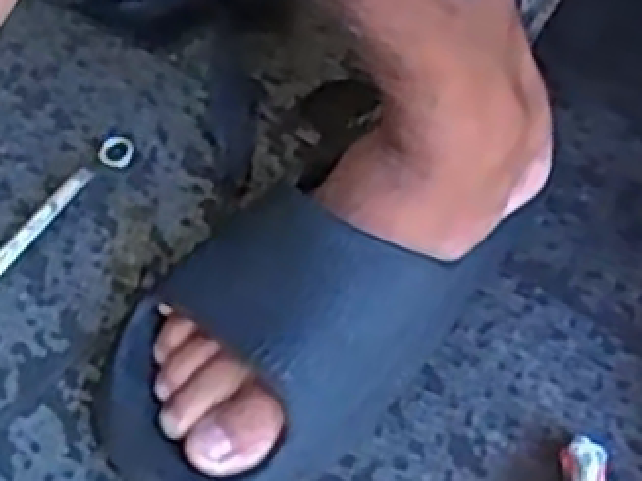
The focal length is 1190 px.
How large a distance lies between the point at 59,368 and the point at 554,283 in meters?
0.238

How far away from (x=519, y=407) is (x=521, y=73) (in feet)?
0.483

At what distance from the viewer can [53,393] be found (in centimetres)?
54.2

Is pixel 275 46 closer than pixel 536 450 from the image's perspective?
No

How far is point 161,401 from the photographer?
52.3 cm

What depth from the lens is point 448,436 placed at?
0.530 m

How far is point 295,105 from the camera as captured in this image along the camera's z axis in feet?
2.150

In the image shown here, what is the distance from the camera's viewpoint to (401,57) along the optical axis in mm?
438

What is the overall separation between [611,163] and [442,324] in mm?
142

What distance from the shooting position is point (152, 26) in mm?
693

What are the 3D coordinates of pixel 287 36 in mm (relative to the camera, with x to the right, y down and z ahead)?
(-20, -119, 687)

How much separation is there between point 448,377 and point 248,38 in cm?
24.4

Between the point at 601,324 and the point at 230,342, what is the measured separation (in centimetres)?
17.7

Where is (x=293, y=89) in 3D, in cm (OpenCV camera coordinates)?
(-1.6, -8.5, 66.2)

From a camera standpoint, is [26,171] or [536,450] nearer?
[536,450]

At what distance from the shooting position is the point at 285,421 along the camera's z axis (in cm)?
49.9

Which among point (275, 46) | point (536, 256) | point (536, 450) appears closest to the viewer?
point (536, 450)

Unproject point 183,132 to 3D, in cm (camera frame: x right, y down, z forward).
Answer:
(-7.5, -5.9, 64.2)

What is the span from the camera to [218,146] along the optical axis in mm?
630

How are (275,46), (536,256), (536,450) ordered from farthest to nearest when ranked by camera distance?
1. (275,46)
2. (536,256)
3. (536,450)

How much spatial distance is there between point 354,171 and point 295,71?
16.3 centimetres

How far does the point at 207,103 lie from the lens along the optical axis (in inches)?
25.80

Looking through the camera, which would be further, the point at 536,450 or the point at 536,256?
the point at 536,256
